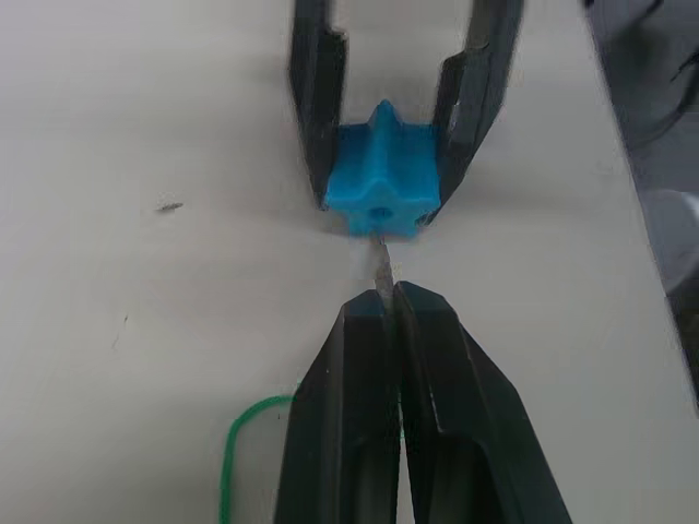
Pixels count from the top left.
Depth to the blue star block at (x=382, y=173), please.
11.5 centimeters
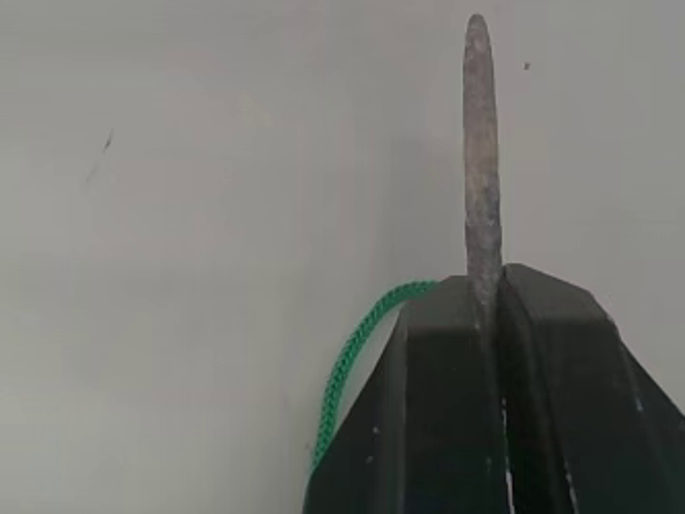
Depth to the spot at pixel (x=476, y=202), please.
11.2 centimeters
